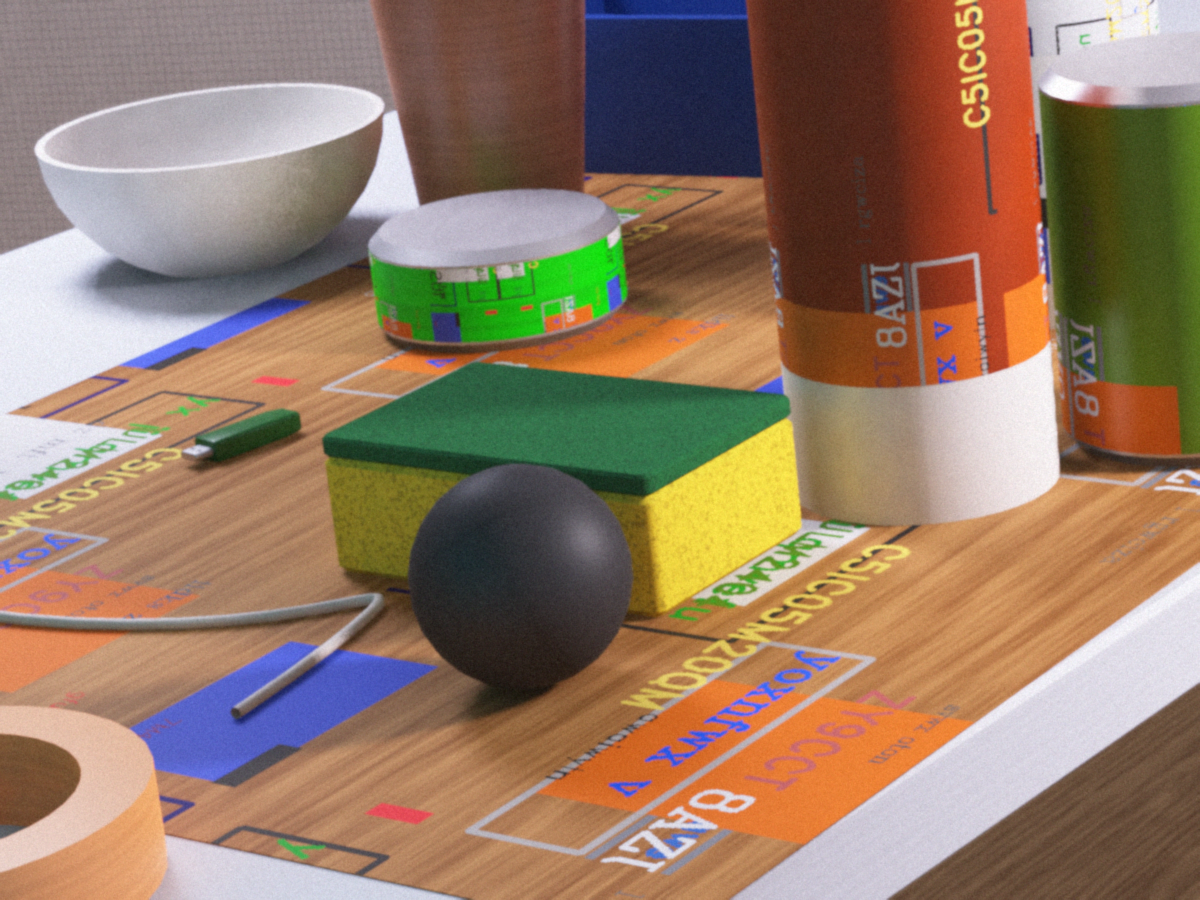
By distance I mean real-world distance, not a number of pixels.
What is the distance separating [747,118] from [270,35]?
2.841m

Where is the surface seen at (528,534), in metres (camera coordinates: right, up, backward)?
(-0.018, -0.021, -0.936)

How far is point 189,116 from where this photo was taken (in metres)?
1.458

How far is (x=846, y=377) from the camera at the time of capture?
1.045 metres

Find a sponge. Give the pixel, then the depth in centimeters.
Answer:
(610,435), 102.6 centimeters

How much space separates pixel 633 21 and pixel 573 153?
9.7cm

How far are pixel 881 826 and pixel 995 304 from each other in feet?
0.666

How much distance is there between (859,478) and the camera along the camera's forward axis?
3.455ft

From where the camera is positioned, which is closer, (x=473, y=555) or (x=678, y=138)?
(x=473, y=555)

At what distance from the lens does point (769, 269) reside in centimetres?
131.7

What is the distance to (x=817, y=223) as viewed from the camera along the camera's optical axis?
1.034 metres

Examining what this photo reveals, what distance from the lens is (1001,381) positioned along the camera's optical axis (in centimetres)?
104.5

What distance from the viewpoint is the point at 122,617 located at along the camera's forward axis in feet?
3.442

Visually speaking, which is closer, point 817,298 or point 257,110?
point 817,298

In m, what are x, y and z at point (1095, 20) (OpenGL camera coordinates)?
(0.154, 0.133, -1.184)

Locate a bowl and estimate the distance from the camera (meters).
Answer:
(222, 197), 1.344 meters

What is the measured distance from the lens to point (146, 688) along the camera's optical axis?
0.995m

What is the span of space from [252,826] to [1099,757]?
2.392 metres

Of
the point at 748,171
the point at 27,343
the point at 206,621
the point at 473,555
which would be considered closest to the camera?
the point at 473,555
